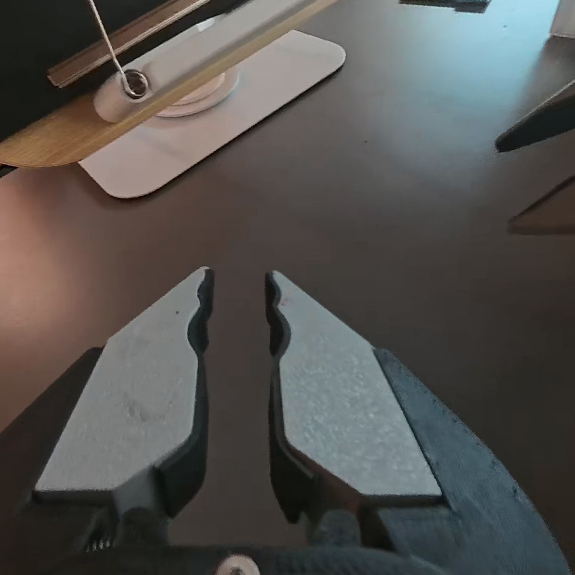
Operator: depth of the point at (x=191, y=208)
[m] Number only.
Robot: 0.255
Operator: Which has the larger distance to the camera, the dark table at (x=404, y=272) or the point at (x=531, y=8)?
Robot: point at (x=531, y=8)
Operator: Any idea how far the point at (x=337, y=93) is from the dark table at (x=404, y=272)? [m] Number only.
Robot: 0.172
Operator: depth of the point at (x=111, y=302)
[m] Number only.
Robot: 0.216
Operator: How far from the camera would you say the point at (x=372, y=359) is? [m] Number only.
Robot: 0.094
